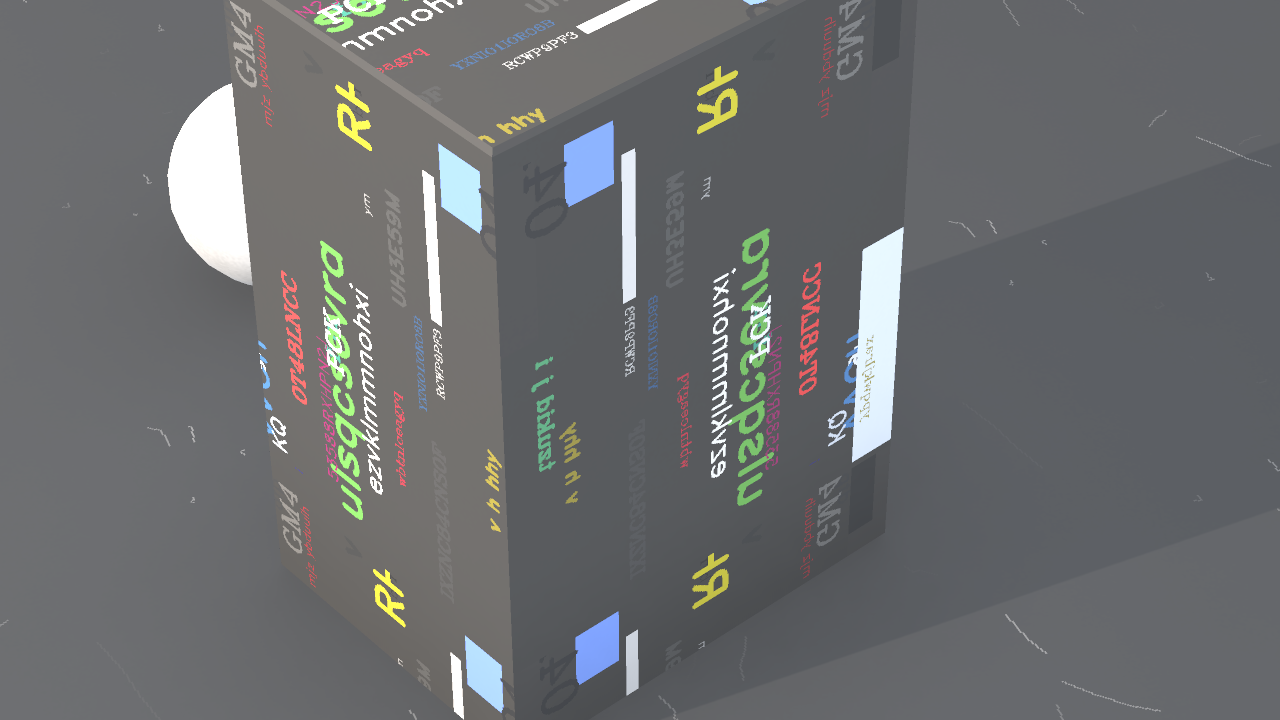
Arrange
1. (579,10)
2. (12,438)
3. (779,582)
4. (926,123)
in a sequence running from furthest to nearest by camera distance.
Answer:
(926,123) → (12,438) → (779,582) → (579,10)

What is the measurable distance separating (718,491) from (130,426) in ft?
0.40

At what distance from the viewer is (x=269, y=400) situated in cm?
51.1

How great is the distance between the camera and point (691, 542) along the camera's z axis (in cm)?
50.1

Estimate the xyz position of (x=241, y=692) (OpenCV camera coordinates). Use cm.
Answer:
(-6.5, 5.4, 51.2)

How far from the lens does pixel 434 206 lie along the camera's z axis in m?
0.44

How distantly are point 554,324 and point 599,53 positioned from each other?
0.04 m

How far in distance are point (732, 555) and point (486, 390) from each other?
7.4 centimetres

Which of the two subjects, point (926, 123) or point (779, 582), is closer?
point (779, 582)

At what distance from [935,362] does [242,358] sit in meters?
0.13

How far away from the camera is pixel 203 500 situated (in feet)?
1.80

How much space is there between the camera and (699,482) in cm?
49.5

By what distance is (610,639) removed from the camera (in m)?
0.50

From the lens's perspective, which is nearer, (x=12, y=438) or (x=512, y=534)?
(x=512, y=534)

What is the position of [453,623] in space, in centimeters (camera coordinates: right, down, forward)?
(-2.9, 4.1, 49.4)

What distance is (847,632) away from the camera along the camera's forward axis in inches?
20.57

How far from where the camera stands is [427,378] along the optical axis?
46.5cm

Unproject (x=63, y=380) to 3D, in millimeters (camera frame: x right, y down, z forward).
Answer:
(-105, 4, 574)

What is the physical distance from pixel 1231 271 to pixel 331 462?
19.1cm

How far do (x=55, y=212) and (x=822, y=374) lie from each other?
7.23 inches

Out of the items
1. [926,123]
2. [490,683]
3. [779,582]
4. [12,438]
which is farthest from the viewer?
[926,123]

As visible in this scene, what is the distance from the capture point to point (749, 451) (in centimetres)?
50.0

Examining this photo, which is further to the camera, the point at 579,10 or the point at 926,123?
the point at 926,123
